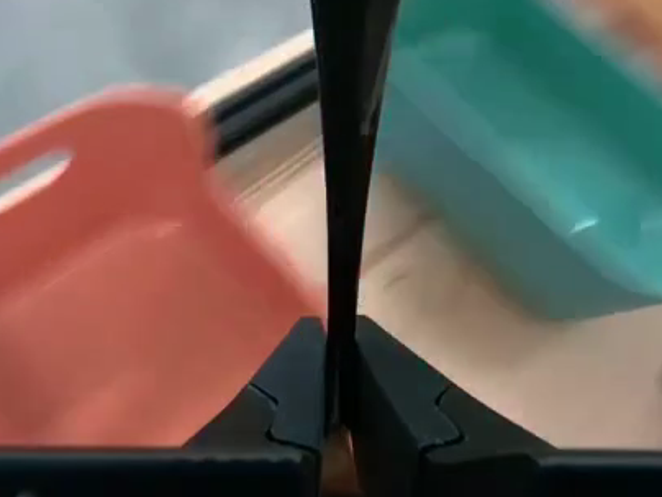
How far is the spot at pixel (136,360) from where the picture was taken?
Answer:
That's 21.6 cm.
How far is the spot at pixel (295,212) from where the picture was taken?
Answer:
That's 26.6 cm.
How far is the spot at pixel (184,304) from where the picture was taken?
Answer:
That's 23.0 cm.
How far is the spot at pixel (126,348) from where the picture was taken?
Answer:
That's 21.7 cm.
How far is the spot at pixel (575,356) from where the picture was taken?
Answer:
That's 26.5 cm.
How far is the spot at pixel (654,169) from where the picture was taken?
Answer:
That's 30.7 cm.
